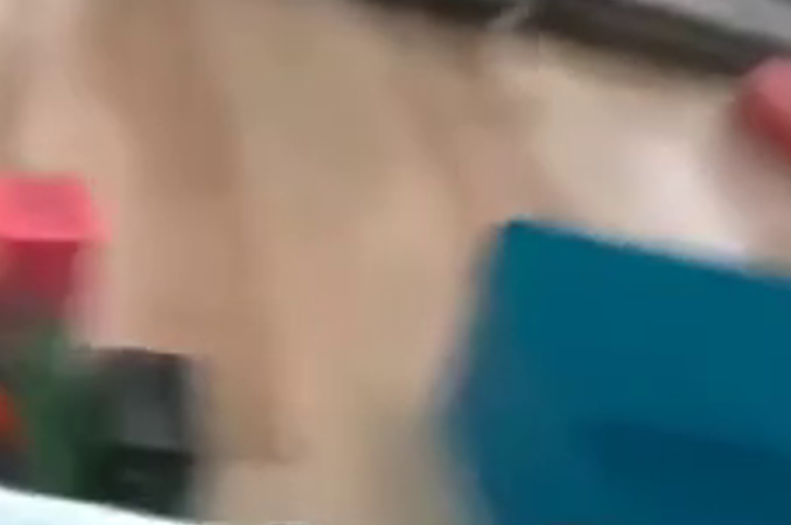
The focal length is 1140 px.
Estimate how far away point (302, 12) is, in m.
0.62
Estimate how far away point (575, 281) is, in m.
0.37
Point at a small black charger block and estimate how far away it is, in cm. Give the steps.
Position in the image: (148, 390)
Opposite edges: (96, 434), (197, 434)
Span in pixels = 197 − 96 = 101 px
Actual span ≈ 2.7 cm
Distance from the camera = focal length × actual span / span in pixels = 1140 × 2.7 / 101 = 30.5 cm
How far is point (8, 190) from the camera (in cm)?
34.5
